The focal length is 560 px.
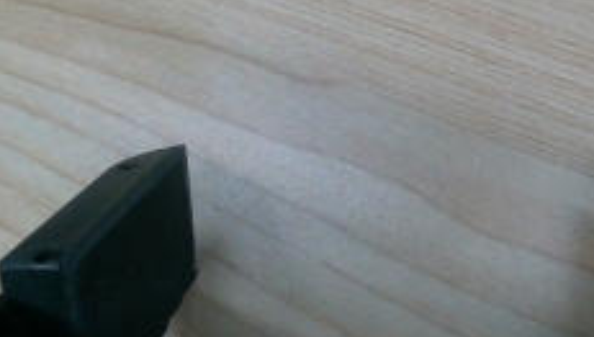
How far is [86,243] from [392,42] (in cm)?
8.2

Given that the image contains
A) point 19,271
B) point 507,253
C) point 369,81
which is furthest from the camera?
point 369,81

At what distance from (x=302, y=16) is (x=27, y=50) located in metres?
0.062

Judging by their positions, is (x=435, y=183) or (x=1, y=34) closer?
(x=435, y=183)

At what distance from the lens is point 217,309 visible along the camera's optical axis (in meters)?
0.099

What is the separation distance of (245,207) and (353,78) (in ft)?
0.118

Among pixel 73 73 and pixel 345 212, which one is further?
pixel 73 73

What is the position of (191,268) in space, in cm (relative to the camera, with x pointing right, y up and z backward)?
(-1.8, -1.8, -10.2)

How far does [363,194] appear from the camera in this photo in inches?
4.18

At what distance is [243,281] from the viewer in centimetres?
10.1

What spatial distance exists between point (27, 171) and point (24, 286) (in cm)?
6.0

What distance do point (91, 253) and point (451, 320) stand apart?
5.9 centimetres

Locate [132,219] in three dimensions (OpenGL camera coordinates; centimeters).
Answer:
(-2.1, -0.6, -7.4)

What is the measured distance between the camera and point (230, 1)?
132mm

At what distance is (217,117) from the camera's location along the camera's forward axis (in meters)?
0.118

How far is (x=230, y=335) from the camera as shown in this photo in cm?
9.7

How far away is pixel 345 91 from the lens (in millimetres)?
118

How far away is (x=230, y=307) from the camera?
0.325 ft

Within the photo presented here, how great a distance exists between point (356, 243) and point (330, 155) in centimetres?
1.9

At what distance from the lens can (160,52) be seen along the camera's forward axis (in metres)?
0.127

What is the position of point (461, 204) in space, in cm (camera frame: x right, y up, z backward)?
(3.1, -0.7, -10.3)

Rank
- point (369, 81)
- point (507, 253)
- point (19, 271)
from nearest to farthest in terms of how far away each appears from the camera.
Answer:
point (19, 271)
point (507, 253)
point (369, 81)
